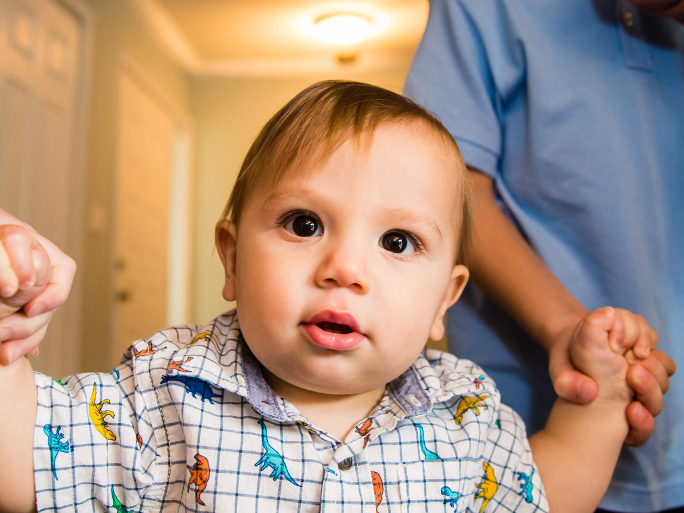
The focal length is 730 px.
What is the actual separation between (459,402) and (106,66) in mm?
3968

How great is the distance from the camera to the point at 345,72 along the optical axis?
5839mm

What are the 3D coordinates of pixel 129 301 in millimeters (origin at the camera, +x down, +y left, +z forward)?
(288, 1333, 4614)

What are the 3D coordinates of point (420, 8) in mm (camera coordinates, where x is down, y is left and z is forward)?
(-1642, -519, 4903)

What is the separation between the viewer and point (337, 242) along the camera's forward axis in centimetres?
65

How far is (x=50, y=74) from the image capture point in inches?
140

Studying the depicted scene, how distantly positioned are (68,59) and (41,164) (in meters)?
0.67

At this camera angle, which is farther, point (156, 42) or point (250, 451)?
point (156, 42)

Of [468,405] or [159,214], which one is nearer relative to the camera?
[468,405]

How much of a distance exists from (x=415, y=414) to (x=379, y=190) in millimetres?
218

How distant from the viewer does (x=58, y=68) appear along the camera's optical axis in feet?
11.9

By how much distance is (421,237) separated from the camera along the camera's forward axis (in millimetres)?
687

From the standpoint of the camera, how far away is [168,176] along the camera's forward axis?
5427 millimetres

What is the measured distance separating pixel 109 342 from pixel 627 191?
3718 mm

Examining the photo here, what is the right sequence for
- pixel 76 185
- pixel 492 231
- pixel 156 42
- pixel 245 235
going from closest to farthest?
1. pixel 245 235
2. pixel 492 231
3. pixel 76 185
4. pixel 156 42

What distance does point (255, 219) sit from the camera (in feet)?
2.27

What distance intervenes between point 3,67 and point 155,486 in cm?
289

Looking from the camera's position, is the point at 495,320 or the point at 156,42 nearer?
the point at 495,320

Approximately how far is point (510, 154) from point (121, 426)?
566 millimetres

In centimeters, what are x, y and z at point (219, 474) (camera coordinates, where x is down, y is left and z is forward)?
(19, 11, 63)

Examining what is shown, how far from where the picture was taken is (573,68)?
3.00 feet

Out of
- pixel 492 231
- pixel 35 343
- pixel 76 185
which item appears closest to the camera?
pixel 35 343

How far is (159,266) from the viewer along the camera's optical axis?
17.1 ft
